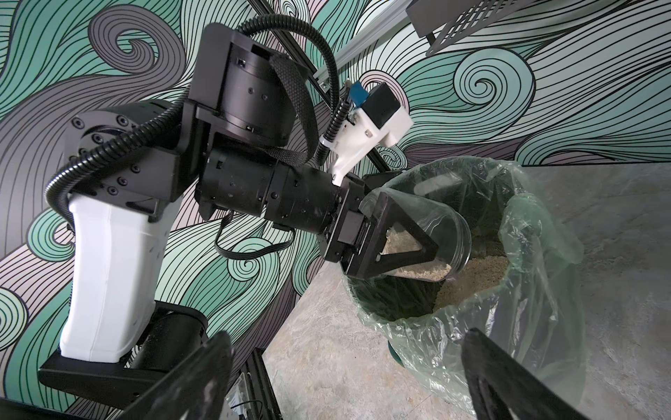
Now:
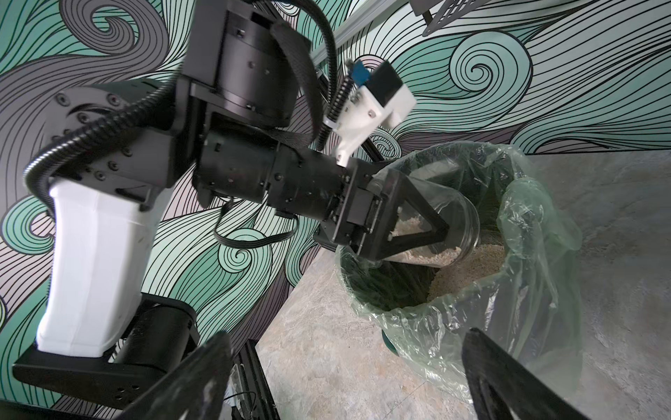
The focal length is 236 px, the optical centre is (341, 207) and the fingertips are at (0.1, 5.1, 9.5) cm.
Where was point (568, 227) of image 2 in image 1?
[568, 241]
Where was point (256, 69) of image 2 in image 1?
[255, 95]
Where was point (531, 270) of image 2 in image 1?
[530, 283]
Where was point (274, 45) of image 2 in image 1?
[272, 74]
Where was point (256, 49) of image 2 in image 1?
[256, 77]
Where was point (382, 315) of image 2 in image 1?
[387, 325]
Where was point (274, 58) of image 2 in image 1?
[273, 85]
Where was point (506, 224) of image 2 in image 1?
[506, 238]
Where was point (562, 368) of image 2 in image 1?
[564, 381]
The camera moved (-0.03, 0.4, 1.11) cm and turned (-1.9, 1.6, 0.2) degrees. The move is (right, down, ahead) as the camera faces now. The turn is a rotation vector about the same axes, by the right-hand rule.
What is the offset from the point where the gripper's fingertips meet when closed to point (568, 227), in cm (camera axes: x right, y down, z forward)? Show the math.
In image 1: (568, 241)
Lens distortion: small
Without the rotation = (568, 241) rotated by (1.9, -1.6, -0.2) degrees = (555, 232)
Shift in x = 555 - 568 = -13 px
Pixels from centre = 555 - 341 = 214 px
Depth = (focal length · move right - pixels from centre · move ahead) / shift = (236 · (-0.03) - 214 · 1.11) / (-13) = (-7.08 - 237.54) / (-13) = -244.62 / (-13) = 18.8 cm
Right of the camera = (x - centre x) · depth / focal length = (568 - 341) · 18.8 / 236 = 18.1 cm
Down from the camera = (y - centre y) · depth / focal length = (227 - 207) · 18.8 / 236 = 1.6 cm
From the fingertips = (right, down, depth) - fingertips = (18.1, 1.6, 18.8) - (0.1, 5.1, 9.5) = (18.0, -3.5, 9.3) cm
Between the fingers? no
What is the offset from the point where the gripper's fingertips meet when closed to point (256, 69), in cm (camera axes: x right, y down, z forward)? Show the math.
In image 1: (255, 95)
Lens distortion: small, but non-square pixels can throw off triangulation
Estimated depth ≈ 15.1 cm
Right of the camera ≈ -5.5 cm
Down from the camera ≈ -8.3 cm
From the fingertips = (right, down, depth) - fingertips = (-5.5, -8.3, 15.1) - (0.1, 5.1, 9.5) = (-5.6, -13.4, 5.6) cm
Between the fingers? no
